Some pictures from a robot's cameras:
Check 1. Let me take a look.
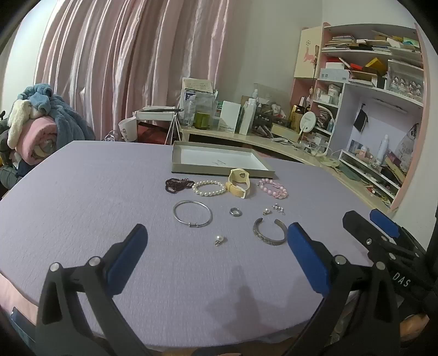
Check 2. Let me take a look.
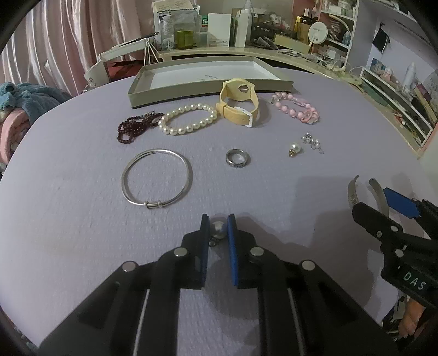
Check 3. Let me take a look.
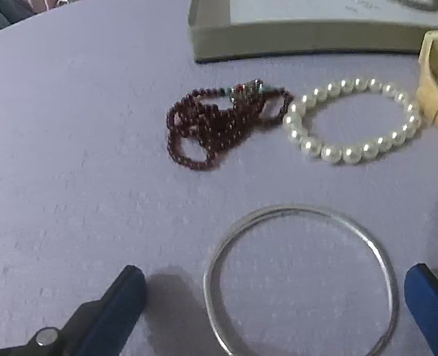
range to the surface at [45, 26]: 32.0 cm
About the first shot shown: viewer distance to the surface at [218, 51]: 94.3 cm
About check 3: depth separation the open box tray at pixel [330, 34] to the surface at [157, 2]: 11.0 cm
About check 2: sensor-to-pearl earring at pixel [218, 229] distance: 12.2 cm
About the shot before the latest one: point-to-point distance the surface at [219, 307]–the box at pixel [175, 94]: 27.5 cm
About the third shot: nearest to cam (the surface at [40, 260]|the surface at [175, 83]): the surface at [40, 260]
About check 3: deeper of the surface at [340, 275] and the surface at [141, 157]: the surface at [141, 157]
